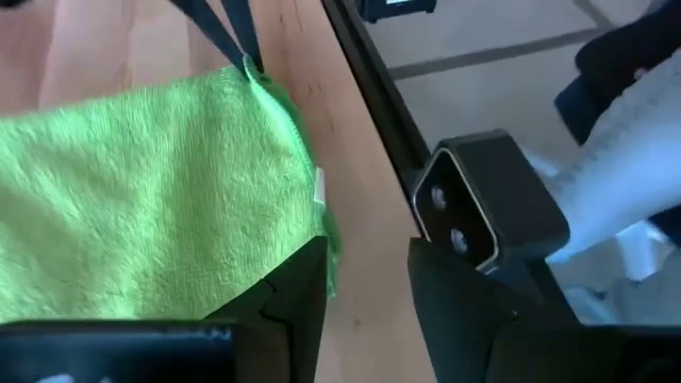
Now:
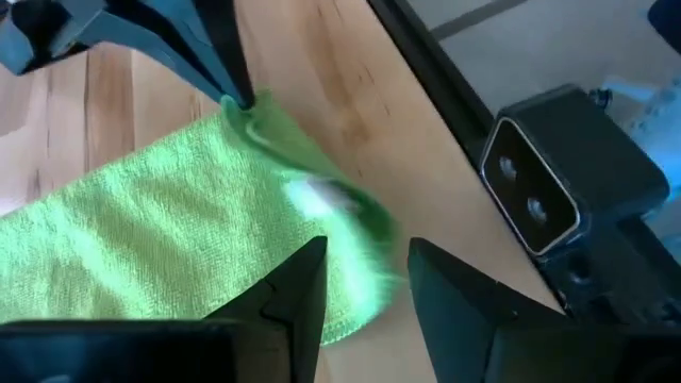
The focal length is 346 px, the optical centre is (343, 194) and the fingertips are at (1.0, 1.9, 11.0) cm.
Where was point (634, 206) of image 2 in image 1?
[542, 248]
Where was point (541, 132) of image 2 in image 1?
[473, 167]
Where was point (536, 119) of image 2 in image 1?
[471, 155]
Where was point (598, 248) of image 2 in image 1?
[510, 282]
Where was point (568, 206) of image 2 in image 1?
[489, 239]
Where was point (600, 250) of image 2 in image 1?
[512, 284]
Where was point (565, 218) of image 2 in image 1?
[484, 251]
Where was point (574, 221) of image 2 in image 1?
[492, 254]
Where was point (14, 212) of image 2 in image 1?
out of view
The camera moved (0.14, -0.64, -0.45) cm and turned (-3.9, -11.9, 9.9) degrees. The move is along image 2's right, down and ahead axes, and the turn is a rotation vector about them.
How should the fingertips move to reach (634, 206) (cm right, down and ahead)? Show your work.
Same point in image 1: (542, 248)
Lens distortion: small
Without the rotation = (542, 248) rotated by (3.9, 11.9, -9.9) degrees = (656, 184)
Shift in x = 656 - 634 = 22 px
Pixels from centre = 656 - 343 = 313 px
Depth = (focal length * move right - pixels from centre * move ahead) / shift = (346 * 0.14 - 313 * (-0.45)) / 22 = (48.44 - (-140.85)) / 22 = 189.29 / 22 = 8.6 cm
Right of the camera = (x - centre x) * depth / focal length = (634 - 343) * 8.6 / 346 = 7.2 cm
Down from the camera = (y - centre y) * depth / focal length = (206 - 194) * 8.6 / 346 = 0.3 cm
Offset = (right, down, depth) - fingertips = (7.2, 0.3, 8.6) - (1.0, 1.9, 11.0) = (6.2, -1.6, -2.4) cm
Would the fingertips close on that exact spot? no
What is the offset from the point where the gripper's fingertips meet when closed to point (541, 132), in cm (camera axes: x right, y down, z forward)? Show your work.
Same point in image 1: (473, 167)
Lens distortion: small
Without the rotation = (473, 167) rotated by (3.9, 11.9, -9.9) degrees = (555, 108)
Shift in y = 108 - 132 = -24 px
Pixels from centre = 108 - 194 = -86 px
Depth = (focal length * move down - pixels from centre * move ahead) / shift = (346 * (-0.64) - (-86) * (-0.45)) / (-24) = (-221.44 - 38.7) / (-24) = -260.14 / (-24) = 10.8 cm
Right of the camera = (x - centre x) * depth / focal length = (541 - 343) * 10.8 / 346 = 6.2 cm
Down from the camera = (y - centre y) * depth / focal length = (132 - 194) * 10.8 / 346 = -1.9 cm
Offset = (right, down, depth) - fingertips = (6.2, -1.9, 10.8) - (1.0, 1.9, 11.0) = (5.2, -3.8, -0.2) cm
Would the fingertips close on that exact spot? no
